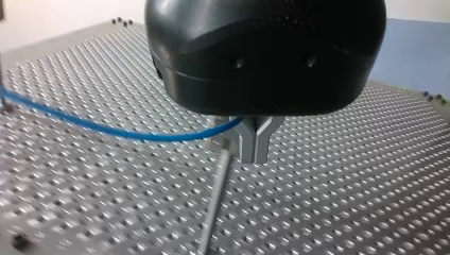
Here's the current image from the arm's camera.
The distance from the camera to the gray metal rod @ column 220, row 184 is 8 inches.
